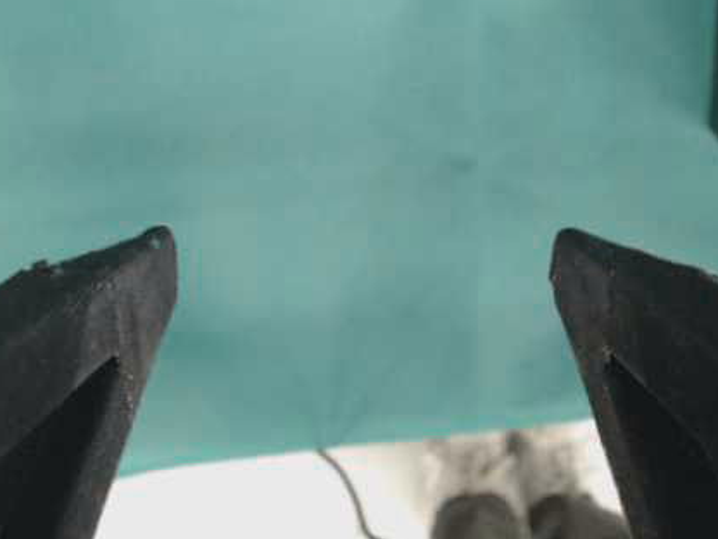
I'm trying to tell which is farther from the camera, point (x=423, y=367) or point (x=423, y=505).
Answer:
Point (x=423, y=505)
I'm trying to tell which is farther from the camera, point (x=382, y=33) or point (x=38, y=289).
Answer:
Point (x=382, y=33)
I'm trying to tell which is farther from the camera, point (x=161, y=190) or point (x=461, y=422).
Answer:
Point (x=461, y=422)
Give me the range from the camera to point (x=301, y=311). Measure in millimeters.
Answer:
470 millimeters
